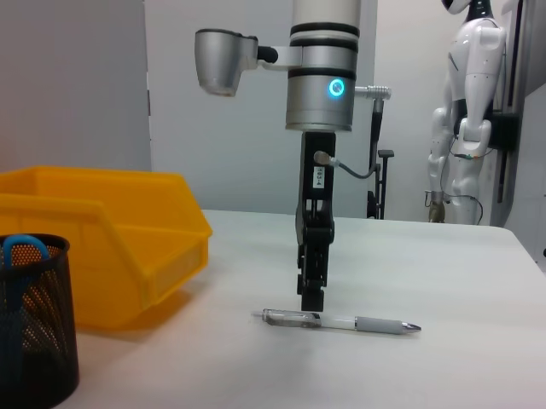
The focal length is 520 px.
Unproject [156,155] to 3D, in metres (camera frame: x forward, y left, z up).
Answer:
(0.942, 0.200, 0.092)

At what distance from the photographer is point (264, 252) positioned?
2.220 ft

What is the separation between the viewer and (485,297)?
0.534m

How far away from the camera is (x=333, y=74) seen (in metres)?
0.368

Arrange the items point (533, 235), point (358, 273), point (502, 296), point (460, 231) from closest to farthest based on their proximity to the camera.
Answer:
point (502, 296), point (358, 273), point (460, 231), point (533, 235)

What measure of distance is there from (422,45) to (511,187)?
3.107 ft

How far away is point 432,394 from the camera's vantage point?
14.55 inches

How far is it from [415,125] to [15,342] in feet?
8.147

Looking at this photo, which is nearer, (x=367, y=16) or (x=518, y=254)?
(x=518, y=254)

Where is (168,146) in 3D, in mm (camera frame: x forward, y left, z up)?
(939, 178, 109)

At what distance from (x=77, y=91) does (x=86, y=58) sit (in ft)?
0.178

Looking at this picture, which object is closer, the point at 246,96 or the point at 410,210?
the point at 246,96

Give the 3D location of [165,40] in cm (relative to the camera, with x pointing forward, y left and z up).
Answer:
(90.0, 17.5, 28.7)

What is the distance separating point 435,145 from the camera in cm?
229.4

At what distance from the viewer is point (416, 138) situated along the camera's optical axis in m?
2.605

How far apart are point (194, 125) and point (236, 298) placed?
475 millimetres

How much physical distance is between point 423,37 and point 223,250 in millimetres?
2205

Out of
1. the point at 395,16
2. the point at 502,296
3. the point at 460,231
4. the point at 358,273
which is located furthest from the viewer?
the point at 395,16

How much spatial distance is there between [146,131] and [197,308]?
1.597 ft

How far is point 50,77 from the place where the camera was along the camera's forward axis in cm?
66.0

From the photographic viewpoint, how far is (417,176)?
2628 millimetres

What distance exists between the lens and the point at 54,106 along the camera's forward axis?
668mm

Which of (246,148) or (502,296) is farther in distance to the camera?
(246,148)
